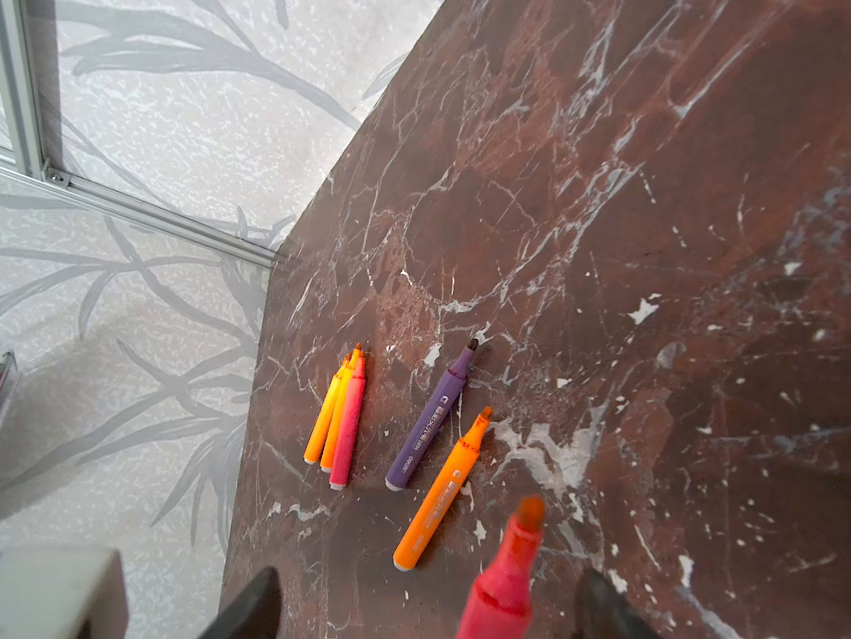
In a depth map coloured red for near and blue for far, would the orange pen at column 459, row 464 be bluer than the red pen at column 352, row 407? Return JSON.
Answer: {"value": "no"}
To make the orange pen at column 459, row 464 as far from the camera as the red pen at column 352, row 407, which way would the orange pen at column 459, row 464 need to move, toward the camera or away from the camera? Return JSON.
Answer: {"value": "away from the camera"}
